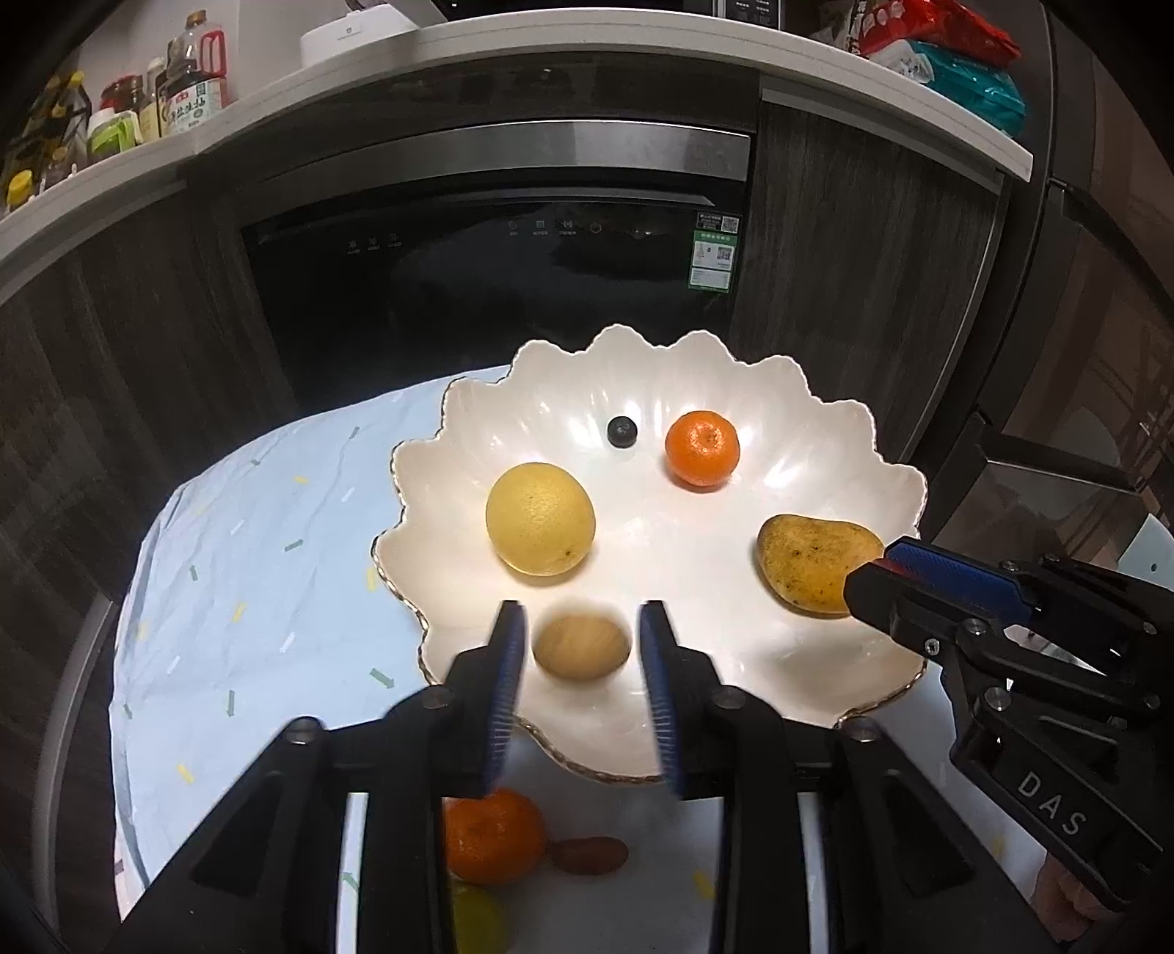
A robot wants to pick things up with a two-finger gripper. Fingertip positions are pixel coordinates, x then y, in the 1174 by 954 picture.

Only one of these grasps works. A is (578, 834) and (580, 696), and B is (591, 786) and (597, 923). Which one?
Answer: B

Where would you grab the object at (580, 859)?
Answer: [[586, 814], [594, 897]]

